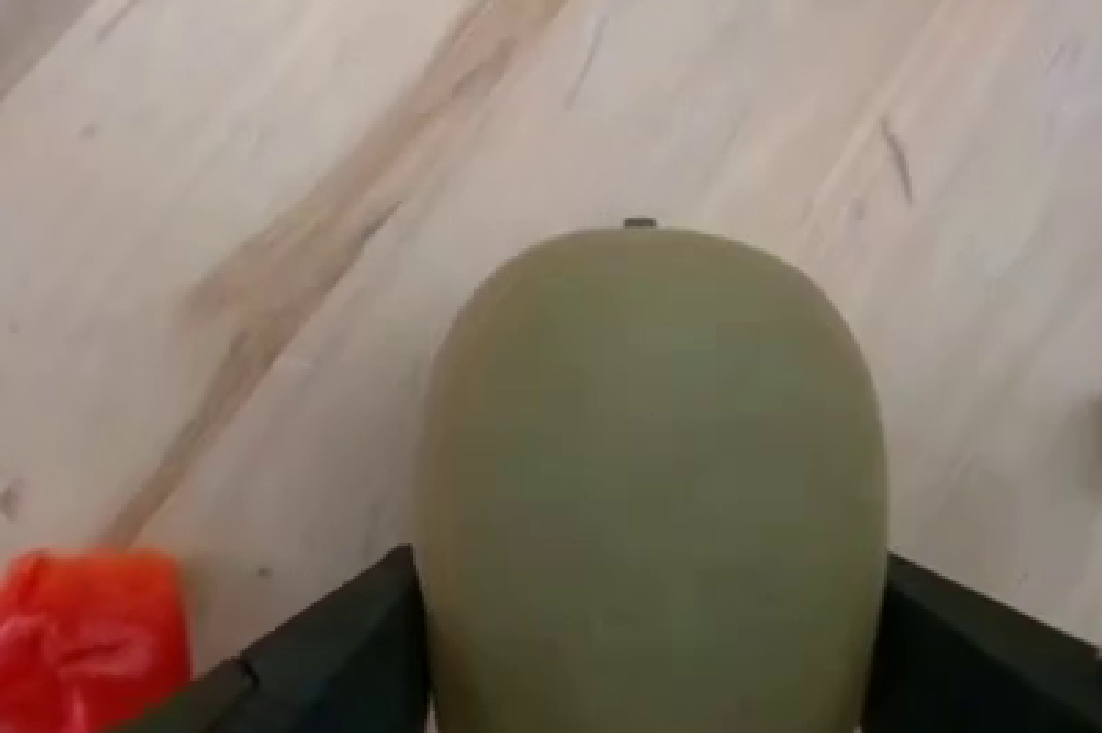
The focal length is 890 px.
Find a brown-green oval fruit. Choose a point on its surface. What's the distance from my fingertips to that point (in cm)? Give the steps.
Where the fingertips would meet: pixel (630, 578), depth ≈ 10.9 cm
Brown-green oval fruit: pixel (654, 491), depth ≈ 8.3 cm
Forward = object depth − fingertip depth = 8.3 − 10.9 = -2.6 cm
Right of the fingertips ≈ 0.0 cm
Down from the fingertips ≈ -1.2 cm
Distance = √(forward² + right² + down²) = √((-2.6)² + 0.0² + (-1.2)²) = 2.9 cm
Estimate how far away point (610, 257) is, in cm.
8.9
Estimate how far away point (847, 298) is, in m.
0.141
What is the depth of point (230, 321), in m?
0.122
